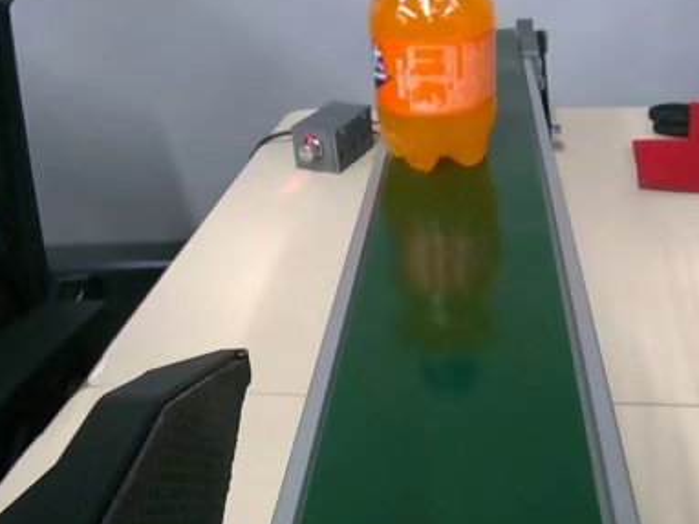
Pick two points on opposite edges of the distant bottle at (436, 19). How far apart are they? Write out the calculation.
Real size ≈ 6.0 cm
Opposite edges: (371, 23), (492, 17)
Apparent size = √((492 - 371)² + (23 - 17)²) = 121 px
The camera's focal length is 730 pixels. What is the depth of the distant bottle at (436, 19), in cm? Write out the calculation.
Distance = focal length × real size / apparent size = 730 × 6.0 / 121 = 36.2 cm
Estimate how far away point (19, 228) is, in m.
0.743
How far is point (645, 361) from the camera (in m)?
0.352
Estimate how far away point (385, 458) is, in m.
0.202
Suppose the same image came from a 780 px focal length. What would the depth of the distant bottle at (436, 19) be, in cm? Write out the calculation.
Distance = focal length × real size / apparent size = 780 × 6.0 / 121 = 38.7 cm
